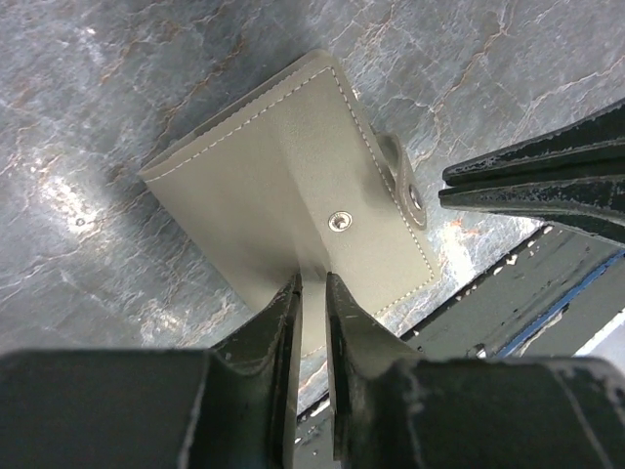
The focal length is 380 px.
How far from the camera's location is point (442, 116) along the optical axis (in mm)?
179

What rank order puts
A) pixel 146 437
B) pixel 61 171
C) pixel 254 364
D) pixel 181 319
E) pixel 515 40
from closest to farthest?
pixel 146 437 < pixel 254 364 < pixel 61 171 < pixel 181 319 < pixel 515 40

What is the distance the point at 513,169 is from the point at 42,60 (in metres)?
0.14

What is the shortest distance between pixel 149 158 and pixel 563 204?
126mm

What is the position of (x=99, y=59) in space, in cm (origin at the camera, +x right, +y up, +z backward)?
(-6.9, 5.6, -11.9)

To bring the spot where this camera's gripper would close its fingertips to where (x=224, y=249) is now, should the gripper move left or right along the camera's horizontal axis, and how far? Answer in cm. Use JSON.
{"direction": "left", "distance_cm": 3.2}

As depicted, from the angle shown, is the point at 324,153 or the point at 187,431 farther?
the point at 324,153

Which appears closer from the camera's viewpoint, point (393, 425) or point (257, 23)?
point (393, 425)

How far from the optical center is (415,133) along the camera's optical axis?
0.17m

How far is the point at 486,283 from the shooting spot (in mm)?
224

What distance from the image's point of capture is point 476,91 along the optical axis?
0.600ft

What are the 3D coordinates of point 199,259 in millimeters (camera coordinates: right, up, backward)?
(-47, -9, -151)

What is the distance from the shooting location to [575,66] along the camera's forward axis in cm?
20.6

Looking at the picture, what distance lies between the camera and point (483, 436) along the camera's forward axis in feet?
0.10

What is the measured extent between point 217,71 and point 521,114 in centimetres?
15.7

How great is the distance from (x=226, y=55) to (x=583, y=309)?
0.28m

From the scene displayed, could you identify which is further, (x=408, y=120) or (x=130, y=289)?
(x=408, y=120)

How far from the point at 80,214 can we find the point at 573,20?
24.6cm

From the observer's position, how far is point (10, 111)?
0.375 feet

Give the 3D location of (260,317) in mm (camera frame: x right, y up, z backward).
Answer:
(-16, -22, -103)

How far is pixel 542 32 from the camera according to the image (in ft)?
0.62

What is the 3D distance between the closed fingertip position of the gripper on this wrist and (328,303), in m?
0.02

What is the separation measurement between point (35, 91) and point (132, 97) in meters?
0.03

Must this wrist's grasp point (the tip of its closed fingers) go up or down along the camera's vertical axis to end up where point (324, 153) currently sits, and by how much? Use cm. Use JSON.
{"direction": "up", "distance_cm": 4.7}

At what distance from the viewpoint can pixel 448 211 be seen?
0.20 metres

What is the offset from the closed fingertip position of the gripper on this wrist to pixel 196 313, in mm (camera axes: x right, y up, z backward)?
(-48, -12, -7)

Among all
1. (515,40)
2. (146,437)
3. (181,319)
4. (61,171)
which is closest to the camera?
(146,437)
